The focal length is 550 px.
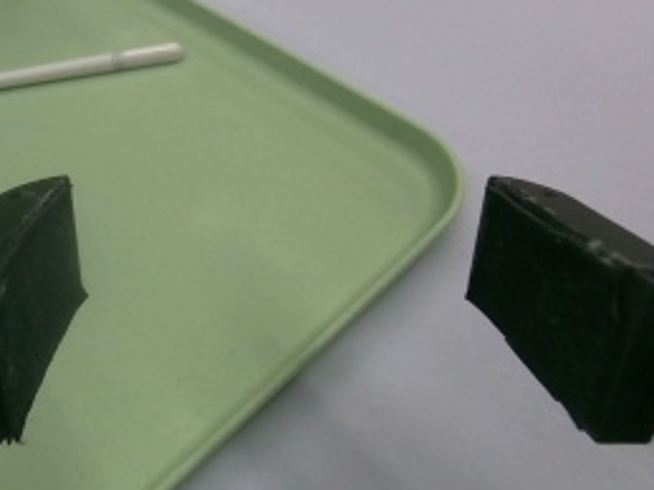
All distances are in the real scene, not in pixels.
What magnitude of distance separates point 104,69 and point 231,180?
97 millimetres

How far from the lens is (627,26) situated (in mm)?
277

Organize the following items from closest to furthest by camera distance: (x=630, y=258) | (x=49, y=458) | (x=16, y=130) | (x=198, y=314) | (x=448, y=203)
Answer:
(x=630, y=258)
(x=49, y=458)
(x=198, y=314)
(x=448, y=203)
(x=16, y=130)

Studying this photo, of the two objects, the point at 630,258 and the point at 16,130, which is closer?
the point at 630,258

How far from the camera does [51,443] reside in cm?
14.9

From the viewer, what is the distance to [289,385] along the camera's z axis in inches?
6.56

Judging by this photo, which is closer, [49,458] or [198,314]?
[49,458]

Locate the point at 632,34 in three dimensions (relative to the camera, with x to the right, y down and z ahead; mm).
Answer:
(140, -98, 274)

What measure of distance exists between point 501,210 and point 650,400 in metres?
0.04

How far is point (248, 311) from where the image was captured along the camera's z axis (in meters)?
0.18

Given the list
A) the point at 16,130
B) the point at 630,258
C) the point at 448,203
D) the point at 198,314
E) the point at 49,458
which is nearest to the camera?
the point at 630,258

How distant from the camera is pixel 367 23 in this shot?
276mm

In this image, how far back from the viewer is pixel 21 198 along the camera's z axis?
86mm

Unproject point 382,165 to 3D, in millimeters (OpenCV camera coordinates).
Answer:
(20, -31, 215)

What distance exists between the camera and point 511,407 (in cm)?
16.5

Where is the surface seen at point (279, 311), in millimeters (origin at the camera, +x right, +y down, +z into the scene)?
(-16, 21, 177)

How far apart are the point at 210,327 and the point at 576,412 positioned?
0.363 feet

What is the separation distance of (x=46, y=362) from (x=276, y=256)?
0.11m

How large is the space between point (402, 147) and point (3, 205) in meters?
0.16

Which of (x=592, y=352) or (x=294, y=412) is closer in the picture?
(x=592, y=352)

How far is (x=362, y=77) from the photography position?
0.25 metres

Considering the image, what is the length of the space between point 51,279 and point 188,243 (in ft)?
0.34

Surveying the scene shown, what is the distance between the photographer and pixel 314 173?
212 millimetres
